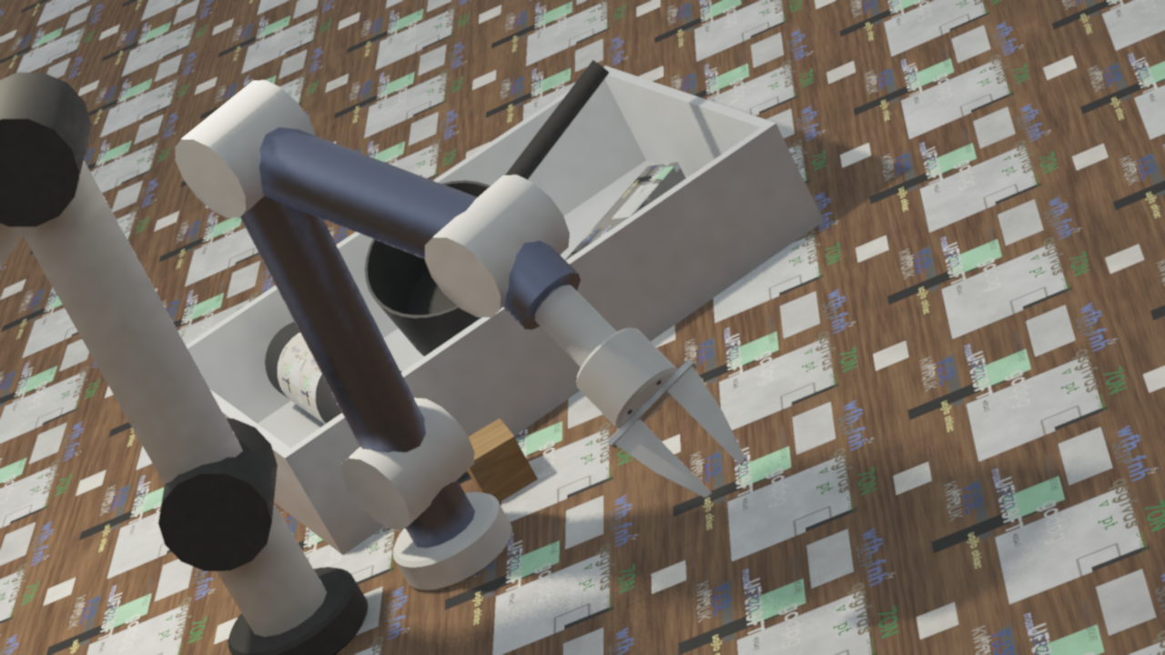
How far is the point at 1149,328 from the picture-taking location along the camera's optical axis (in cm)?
278.2

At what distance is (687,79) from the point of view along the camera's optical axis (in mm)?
3761

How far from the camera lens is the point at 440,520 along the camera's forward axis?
2.952 metres

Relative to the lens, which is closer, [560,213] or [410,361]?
[560,213]

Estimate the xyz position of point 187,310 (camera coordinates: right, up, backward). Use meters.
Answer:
(-0.476, 0.020, -3.861)

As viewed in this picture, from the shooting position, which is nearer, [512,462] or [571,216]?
[512,462]

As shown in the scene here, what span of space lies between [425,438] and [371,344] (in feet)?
0.368

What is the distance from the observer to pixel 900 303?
303.4cm

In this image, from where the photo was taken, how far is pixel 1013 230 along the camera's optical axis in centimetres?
305.6

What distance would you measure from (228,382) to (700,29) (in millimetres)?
798

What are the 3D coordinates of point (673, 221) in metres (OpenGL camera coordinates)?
(0.090, 0.105, -3.191)

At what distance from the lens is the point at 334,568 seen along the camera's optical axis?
3020 millimetres

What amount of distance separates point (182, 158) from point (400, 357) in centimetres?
70.3

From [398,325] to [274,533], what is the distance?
406mm

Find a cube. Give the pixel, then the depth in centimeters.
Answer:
(499,462), 304.8 centimeters

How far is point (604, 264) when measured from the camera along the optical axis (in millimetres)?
3169

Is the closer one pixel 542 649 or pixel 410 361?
pixel 542 649

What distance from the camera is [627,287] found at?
3.185 meters
